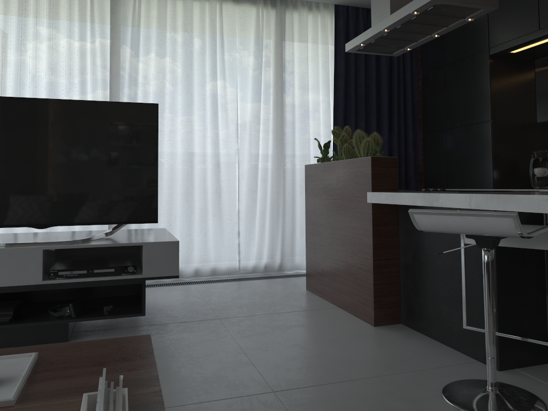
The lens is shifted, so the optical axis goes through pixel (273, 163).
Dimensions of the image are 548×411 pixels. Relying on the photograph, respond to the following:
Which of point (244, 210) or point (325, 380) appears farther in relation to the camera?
point (244, 210)

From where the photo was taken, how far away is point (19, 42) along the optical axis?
12.4 feet

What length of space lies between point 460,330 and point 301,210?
233 cm

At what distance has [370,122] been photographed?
466 cm

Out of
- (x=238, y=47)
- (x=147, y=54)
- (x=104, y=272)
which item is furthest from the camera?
(x=238, y=47)

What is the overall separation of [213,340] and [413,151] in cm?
306

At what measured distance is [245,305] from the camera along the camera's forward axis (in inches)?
125

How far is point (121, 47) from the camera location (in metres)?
4.02

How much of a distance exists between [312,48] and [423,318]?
2.88 metres

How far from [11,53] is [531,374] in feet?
13.4

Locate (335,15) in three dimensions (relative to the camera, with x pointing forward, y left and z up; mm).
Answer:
(4578, -593, 1429)

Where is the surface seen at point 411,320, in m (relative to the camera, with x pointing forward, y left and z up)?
(2.63, -0.77, -0.87)

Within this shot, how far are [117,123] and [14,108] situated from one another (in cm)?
53

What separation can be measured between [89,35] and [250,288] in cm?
249

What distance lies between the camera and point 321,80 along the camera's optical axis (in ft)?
15.1

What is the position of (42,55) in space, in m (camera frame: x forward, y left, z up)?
(3.89, 1.90, 0.88)

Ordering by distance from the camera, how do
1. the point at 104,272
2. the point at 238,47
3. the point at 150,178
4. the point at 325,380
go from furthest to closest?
the point at 238,47
the point at 150,178
the point at 104,272
the point at 325,380

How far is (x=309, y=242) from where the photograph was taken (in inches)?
141

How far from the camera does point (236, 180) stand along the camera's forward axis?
4.26m

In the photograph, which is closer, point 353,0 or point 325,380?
point 325,380

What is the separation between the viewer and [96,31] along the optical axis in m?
4.01

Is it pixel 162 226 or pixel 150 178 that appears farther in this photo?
pixel 162 226

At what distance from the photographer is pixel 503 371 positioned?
201 centimetres
